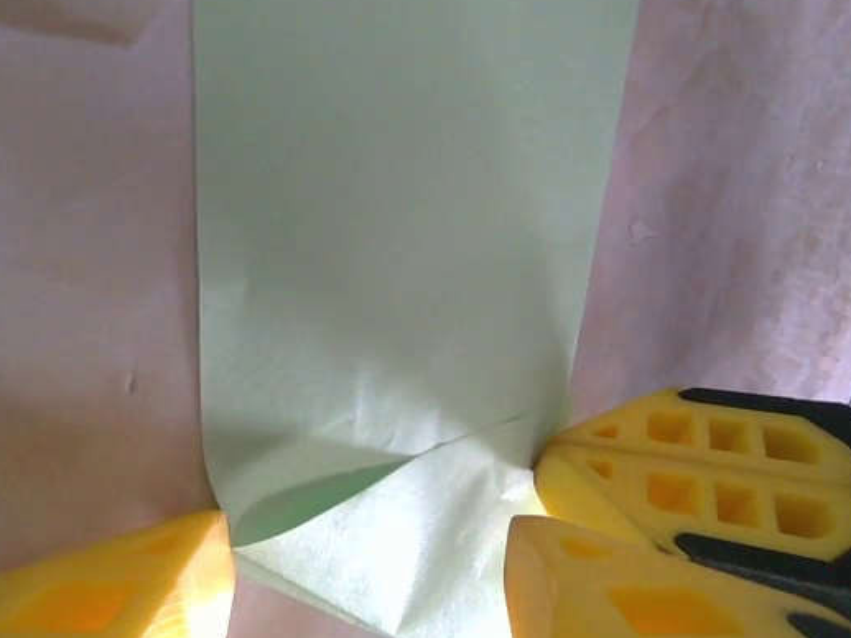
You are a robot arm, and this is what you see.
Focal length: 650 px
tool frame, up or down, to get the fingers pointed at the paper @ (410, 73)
Up.
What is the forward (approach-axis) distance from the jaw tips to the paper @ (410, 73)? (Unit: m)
0.035 m.
